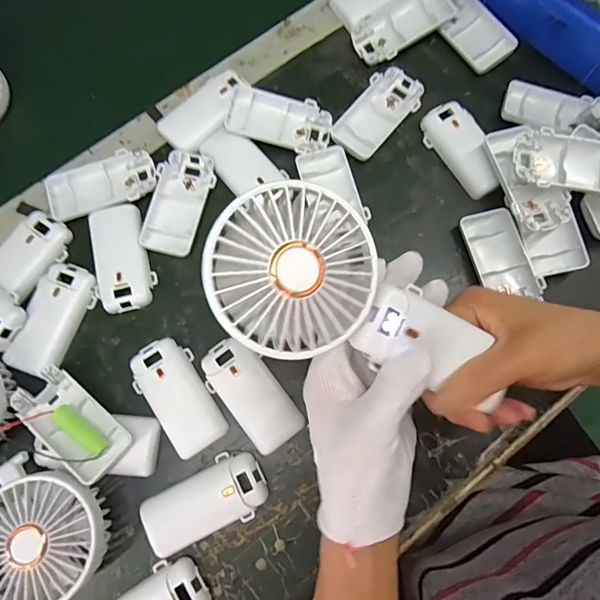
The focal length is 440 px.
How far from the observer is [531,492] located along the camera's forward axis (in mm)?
373

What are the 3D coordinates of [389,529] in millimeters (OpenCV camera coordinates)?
(51, 132, 251)

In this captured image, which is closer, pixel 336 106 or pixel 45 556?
pixel 45 556

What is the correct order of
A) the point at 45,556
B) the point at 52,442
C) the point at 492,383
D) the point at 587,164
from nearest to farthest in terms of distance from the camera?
the point at 492,383
the point at 45,556
the point at 52,442
the point at 587,164

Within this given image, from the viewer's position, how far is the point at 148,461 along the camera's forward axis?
1.111 feet

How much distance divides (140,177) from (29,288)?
0.14 m

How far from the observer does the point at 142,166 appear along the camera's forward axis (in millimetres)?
402

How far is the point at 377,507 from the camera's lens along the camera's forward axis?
23.9 centimetres

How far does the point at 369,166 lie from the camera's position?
0.41 meters

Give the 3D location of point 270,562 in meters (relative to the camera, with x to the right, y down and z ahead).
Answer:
(-0.022, 0.198, 0.330)

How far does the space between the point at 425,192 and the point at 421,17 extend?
0.18 metres

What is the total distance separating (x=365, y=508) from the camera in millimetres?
236

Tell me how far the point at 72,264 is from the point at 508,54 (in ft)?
1.48

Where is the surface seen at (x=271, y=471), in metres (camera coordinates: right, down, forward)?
(-0.022, 0.136, 0.346)

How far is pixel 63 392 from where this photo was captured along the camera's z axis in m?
0.35

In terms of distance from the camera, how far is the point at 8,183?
44.3 centimetres

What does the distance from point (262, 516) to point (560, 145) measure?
1.276ft

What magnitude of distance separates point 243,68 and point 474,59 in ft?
0.74

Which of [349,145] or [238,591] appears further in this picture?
[349,145]

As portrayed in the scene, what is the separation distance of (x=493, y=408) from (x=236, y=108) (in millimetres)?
327

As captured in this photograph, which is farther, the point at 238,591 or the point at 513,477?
the point at 513,477

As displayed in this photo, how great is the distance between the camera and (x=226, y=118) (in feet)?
1.30

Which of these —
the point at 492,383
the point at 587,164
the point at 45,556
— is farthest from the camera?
the point at 587,164
